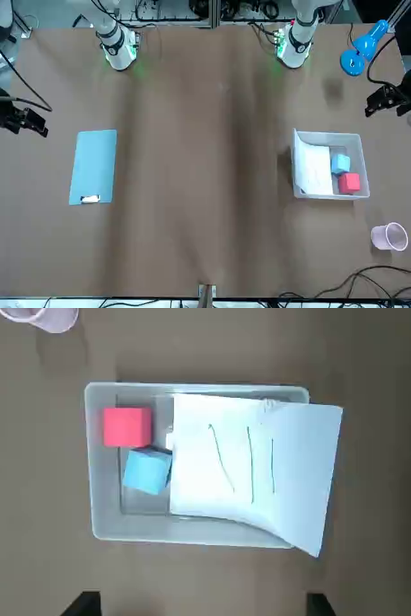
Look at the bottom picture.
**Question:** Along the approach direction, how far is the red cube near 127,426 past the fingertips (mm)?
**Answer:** 402 millimeters

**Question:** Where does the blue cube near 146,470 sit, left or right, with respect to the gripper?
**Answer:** left

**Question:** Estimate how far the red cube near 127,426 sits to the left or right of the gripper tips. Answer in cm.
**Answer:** left: 15.0 centimeters

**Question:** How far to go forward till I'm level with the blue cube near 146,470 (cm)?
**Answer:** 41.1 centimeters

